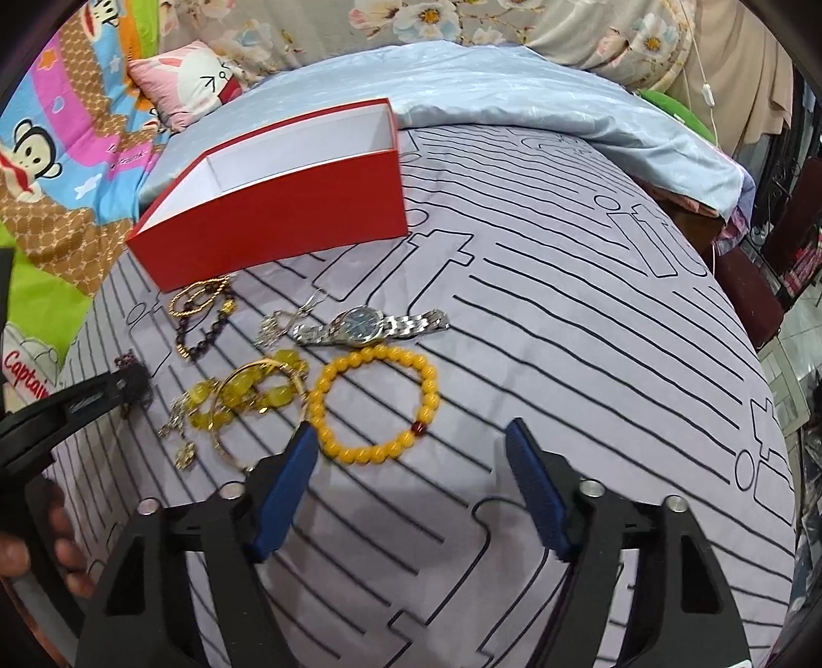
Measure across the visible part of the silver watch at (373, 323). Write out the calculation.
Real size ≈ 8.5 cm
Edge pixels: (294, 339), (441, 310)
Size in pixels = √((441 - 294)² + (339 - 310)²) = 150 px
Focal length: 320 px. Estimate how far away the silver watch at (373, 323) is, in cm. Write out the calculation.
Distance = focal length · real size / size in pixels = 320 · 8.5 / 150 = 18.1 cm
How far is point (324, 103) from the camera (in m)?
0.389
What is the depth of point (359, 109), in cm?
27.0
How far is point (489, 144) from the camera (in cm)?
30.3
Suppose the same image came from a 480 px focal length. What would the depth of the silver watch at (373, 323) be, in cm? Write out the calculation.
Distance = focal length · real size / size in pixels = 480 · 8.5 / 150 = 27.2 cm
